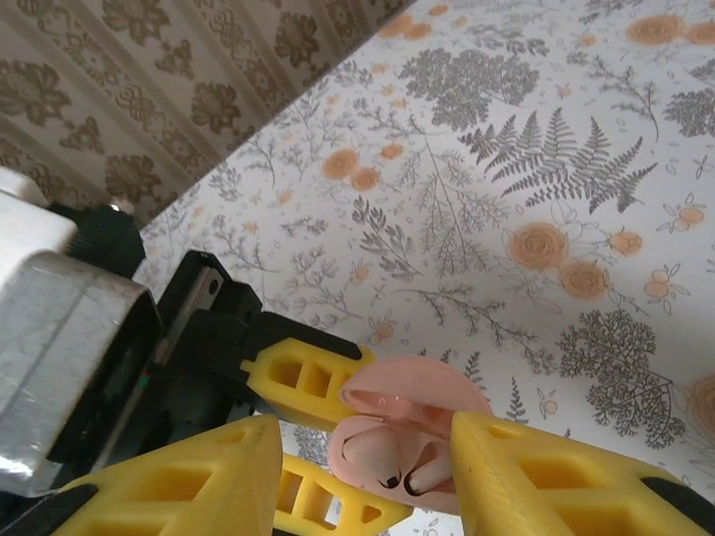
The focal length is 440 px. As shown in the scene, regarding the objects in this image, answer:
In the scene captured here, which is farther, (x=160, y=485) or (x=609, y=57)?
(x=609, y=57)

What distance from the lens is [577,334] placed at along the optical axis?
11.09 inches

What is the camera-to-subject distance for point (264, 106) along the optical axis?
1.990ft

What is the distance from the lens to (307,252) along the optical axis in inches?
15.96

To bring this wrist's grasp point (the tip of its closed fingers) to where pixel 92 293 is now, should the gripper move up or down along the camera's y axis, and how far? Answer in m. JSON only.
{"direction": "up", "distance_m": 0.031}

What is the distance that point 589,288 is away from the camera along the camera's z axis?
0.293m

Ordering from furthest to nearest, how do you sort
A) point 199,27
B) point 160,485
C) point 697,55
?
point 199,27 → point 697,55 → point 160,485

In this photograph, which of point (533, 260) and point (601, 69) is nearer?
point (533, 260)

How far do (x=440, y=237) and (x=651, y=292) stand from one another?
15.2 cm

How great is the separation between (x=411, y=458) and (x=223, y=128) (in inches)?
22.16

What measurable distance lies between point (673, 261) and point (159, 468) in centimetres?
31.9

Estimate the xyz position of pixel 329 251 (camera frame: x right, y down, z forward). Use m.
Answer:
(-0.029, -0.014, 0.397)

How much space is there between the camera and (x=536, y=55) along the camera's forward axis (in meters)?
0.420

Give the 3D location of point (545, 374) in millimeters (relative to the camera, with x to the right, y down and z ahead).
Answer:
(118, 68, 277)

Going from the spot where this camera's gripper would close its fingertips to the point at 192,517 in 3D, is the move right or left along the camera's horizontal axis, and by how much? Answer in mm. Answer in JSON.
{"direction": "left", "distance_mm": 23}

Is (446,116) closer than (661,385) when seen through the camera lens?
No

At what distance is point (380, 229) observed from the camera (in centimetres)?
38.6

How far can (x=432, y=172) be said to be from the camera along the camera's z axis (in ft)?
1.300

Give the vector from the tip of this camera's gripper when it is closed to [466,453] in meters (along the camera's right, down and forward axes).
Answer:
(0.019, -0.001, -0.012)

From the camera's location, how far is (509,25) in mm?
457

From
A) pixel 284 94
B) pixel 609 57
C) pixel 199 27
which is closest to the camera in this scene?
pixel 609 57

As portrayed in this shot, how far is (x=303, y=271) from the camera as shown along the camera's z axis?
396mm

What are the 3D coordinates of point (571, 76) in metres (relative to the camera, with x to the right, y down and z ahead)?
(0.190, -0.173, 0.390)

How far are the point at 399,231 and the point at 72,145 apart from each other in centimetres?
40.4

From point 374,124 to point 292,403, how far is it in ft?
1.229

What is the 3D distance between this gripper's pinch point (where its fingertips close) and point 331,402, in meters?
0.051

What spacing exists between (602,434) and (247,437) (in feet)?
0.798
